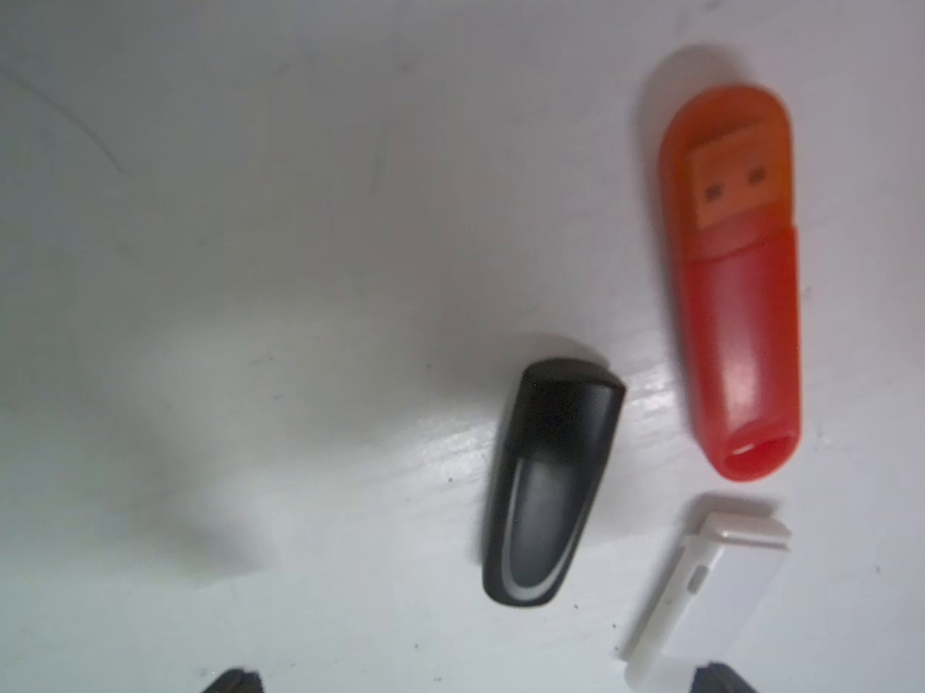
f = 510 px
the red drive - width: 1.8 cm.
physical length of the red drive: 6.2 cm.
